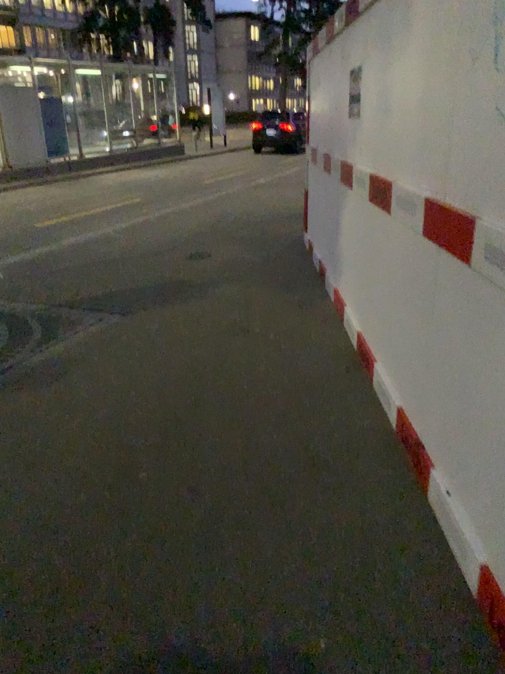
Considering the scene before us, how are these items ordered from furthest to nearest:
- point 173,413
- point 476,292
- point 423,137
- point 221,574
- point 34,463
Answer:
1. point 173,413
2. point 34,463
3. point 423,137
4. point 221,574
5. point 476,292

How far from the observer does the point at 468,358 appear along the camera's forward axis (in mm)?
1810

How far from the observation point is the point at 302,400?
301 centimetres

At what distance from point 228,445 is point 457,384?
44.9 inches

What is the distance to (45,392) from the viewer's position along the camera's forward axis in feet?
10.6

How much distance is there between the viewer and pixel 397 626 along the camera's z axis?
1662 millimetres

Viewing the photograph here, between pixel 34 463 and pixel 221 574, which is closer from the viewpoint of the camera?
pixel 221 574

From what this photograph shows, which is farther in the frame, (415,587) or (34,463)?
(34,463)

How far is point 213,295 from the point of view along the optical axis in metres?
4.76

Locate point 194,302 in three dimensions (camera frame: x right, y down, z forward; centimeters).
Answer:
(-47, -22, 459)

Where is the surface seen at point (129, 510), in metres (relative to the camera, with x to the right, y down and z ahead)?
(-0.48, 0.71, 2.20)

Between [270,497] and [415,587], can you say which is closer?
[415,587]

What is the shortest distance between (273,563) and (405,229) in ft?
4.88

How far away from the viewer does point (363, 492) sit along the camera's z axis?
2.25 meters

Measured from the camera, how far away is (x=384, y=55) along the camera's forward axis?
2.74 meters

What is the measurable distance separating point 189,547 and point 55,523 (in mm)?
552

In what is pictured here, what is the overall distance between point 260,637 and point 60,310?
3507mm

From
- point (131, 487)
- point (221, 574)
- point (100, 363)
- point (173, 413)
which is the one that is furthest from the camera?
point (100, 363)

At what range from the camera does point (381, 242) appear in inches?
116

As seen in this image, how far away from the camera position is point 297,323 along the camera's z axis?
408 cm

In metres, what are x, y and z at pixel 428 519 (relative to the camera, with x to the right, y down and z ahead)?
(0.67, 0.71, 2.10)

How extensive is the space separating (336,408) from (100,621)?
5.19ft

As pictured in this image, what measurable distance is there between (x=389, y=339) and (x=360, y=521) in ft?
3.51
